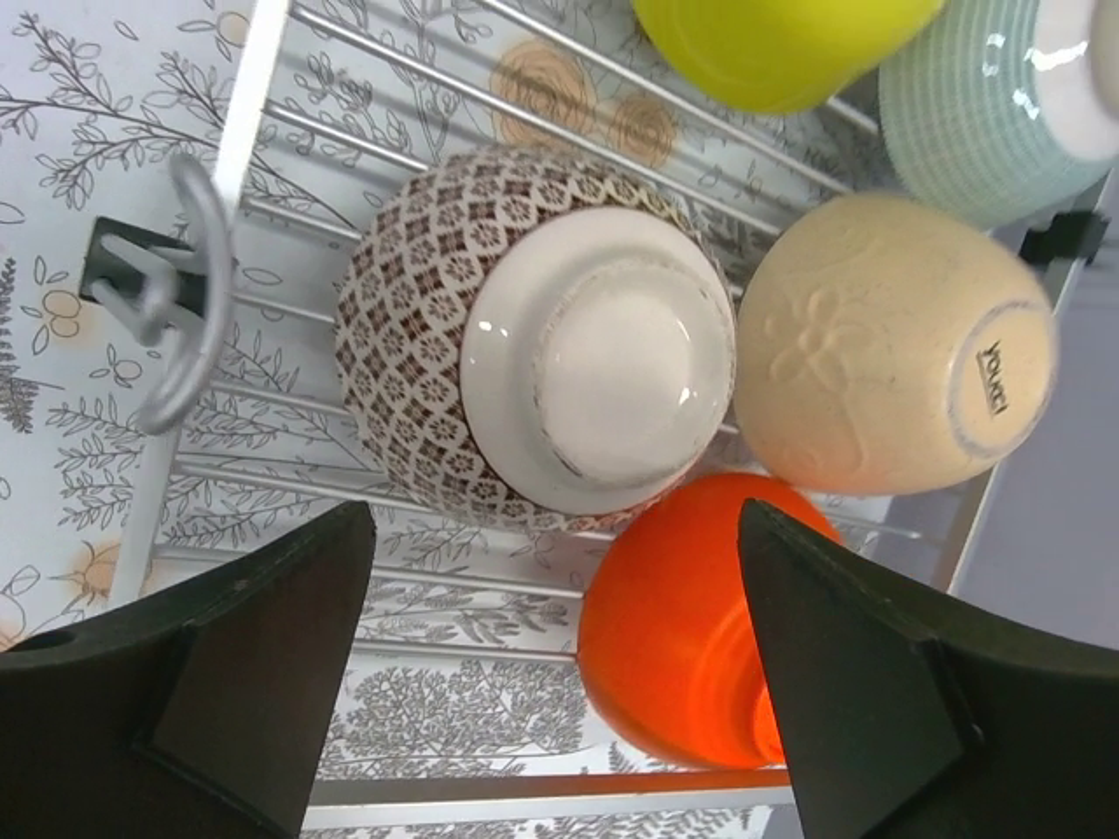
> Width across the patterned bowl at pixel (534, 345), please. (Unit: meters) Return JSON.
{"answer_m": 0.098}
> depth check: the patterned bowl at pixel (534, 345) vs the beige bowl at pixel (899, 332), which is farther
Return JSON.
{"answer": "beige bowl"}
